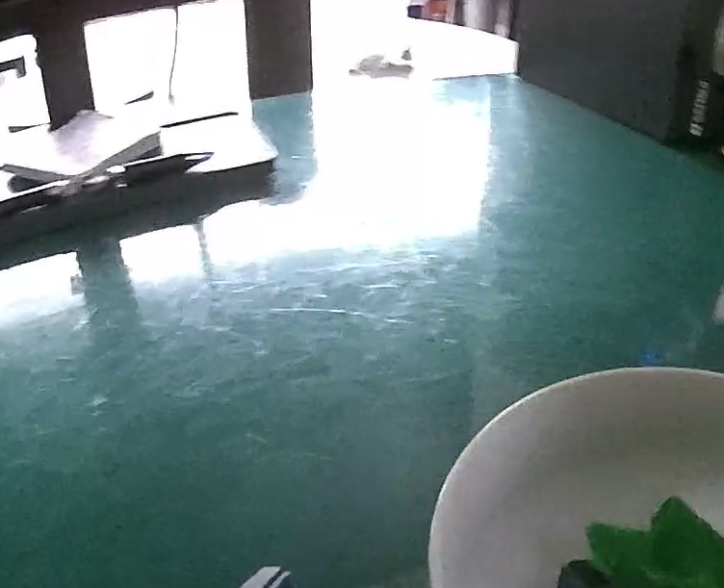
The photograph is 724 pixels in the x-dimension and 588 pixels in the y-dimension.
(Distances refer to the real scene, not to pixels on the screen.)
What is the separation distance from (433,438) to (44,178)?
284 mm

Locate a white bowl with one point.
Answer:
(510, 497)

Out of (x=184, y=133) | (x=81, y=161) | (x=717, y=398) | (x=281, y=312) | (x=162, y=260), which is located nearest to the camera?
(x=717, y=398)

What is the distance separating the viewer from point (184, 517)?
190 millimetres

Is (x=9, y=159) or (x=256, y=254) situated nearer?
(x=256, y=254)

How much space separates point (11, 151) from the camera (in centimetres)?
41.6

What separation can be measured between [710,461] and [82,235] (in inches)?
12.07

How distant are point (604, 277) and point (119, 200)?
0.808 ft

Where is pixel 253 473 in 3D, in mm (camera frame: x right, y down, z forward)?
(-32, 52, 205)

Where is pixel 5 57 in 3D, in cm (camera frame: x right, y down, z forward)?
(-145.3, -101.2, 257.1)

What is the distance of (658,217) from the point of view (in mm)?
352

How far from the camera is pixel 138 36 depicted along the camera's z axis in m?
1.033

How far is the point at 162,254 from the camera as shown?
325 mm

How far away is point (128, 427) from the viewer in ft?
0.735

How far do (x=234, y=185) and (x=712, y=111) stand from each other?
1.042 feet

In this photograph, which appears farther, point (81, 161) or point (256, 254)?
point (81, 161)

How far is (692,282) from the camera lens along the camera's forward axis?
0.967ft

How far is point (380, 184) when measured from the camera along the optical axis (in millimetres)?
386

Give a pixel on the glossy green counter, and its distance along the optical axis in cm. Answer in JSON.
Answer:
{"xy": [146, 370], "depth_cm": 25.1}

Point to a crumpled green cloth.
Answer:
[688,562]
